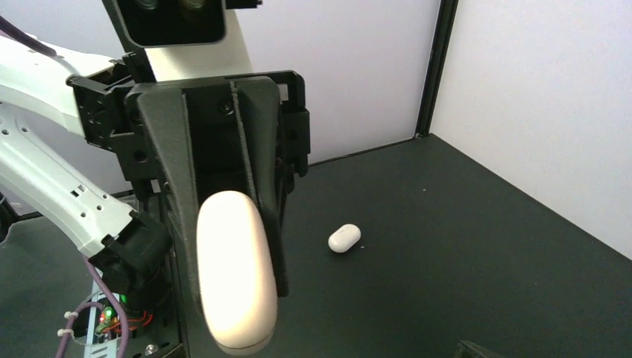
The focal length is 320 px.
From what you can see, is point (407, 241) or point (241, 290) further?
point (407, 241)

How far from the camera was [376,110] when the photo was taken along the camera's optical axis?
2.823 ft

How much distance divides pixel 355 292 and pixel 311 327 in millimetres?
87

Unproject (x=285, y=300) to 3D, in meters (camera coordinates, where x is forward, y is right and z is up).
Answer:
(0.491, -0.040, -0.183)

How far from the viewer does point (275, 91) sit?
0.155 m

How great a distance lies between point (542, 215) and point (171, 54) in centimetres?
72.9

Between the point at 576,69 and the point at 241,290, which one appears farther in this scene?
the point at 576,69

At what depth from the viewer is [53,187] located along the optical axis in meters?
0.362

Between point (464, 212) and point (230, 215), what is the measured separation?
2.090ft

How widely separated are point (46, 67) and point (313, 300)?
421 mm

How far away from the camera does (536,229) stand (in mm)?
607

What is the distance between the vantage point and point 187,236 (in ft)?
0.393

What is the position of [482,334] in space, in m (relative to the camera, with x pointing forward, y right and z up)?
(0.444, 0.237, -0.214)

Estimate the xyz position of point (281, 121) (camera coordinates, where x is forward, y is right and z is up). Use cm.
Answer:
(17.2, -1.6, 3.1)

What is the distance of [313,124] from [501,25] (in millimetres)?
457

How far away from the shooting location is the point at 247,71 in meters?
0.177

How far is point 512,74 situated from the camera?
0.674 m

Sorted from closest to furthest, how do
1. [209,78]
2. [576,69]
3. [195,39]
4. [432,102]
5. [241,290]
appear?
[241,290] → [195,39] → [209,78] → [576,69] → [432,102]

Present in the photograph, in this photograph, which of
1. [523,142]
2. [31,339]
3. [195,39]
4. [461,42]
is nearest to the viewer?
[195,39]

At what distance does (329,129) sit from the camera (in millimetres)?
833

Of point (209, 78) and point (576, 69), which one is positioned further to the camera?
point (576, 69)

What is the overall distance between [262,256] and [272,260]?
17 millimetres

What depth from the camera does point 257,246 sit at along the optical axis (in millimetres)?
103
